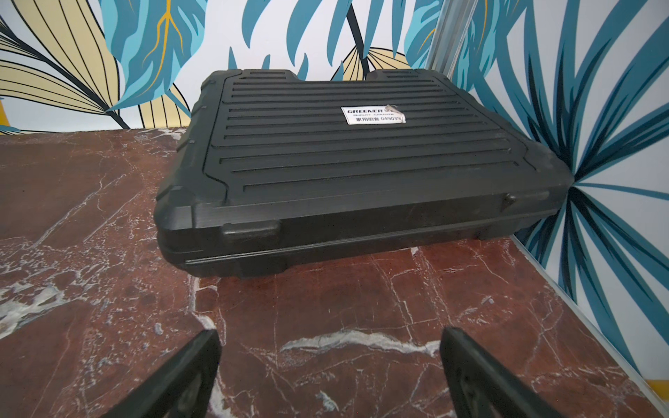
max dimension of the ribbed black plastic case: 35 cm
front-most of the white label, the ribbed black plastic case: the ribbed black plastic case
